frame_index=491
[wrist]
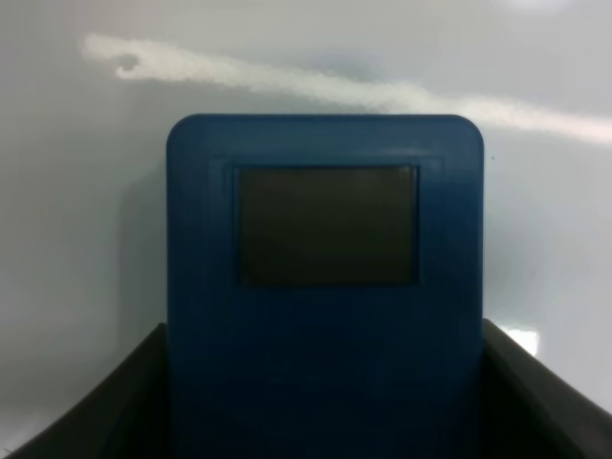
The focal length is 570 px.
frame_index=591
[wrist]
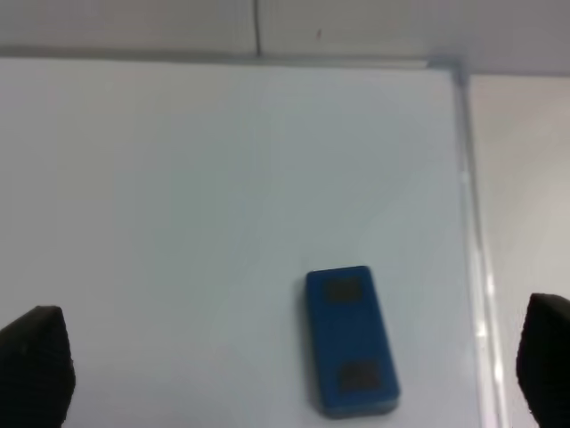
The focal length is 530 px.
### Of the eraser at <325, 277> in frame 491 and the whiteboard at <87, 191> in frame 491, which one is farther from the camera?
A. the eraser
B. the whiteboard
B. the whiteboard

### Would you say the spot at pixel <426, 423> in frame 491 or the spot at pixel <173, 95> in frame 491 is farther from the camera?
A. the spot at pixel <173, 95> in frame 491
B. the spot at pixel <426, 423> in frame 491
A. the spot at pixel <173, 95> in frame 491

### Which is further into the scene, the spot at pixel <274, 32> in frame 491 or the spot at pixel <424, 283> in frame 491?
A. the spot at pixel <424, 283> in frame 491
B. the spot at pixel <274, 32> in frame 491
B. the spot at pixel <274, 32> in frame 491

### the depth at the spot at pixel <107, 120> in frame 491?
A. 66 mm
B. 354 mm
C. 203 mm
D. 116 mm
D. 116 mm

